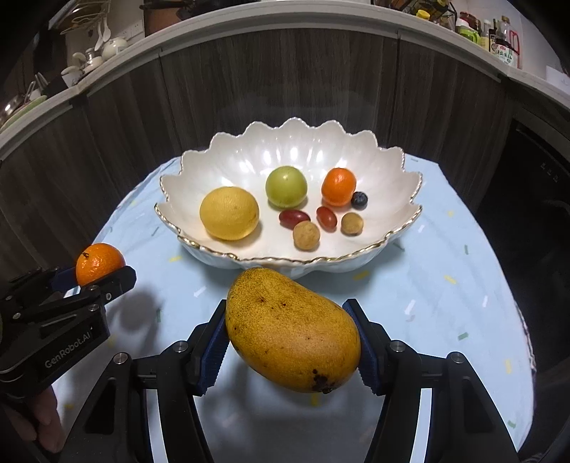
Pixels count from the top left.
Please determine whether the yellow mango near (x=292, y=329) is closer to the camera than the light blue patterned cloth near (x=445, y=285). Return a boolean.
true
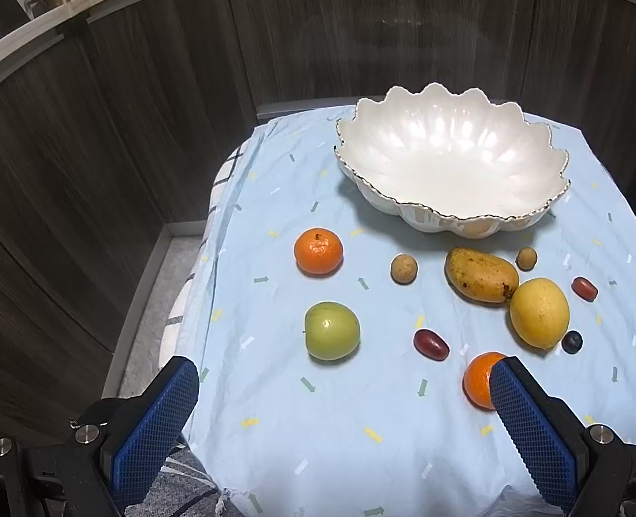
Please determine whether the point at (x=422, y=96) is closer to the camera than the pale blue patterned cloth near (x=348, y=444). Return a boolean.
false
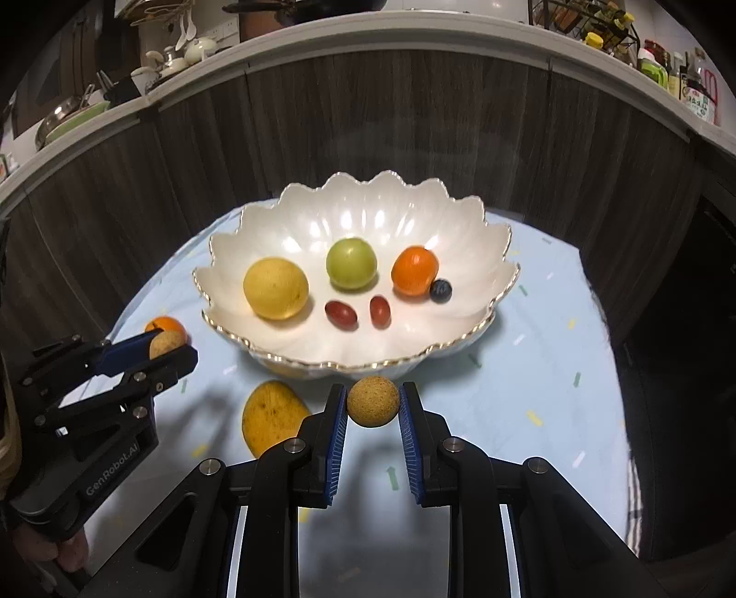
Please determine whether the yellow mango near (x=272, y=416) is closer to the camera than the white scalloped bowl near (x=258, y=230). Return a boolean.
true
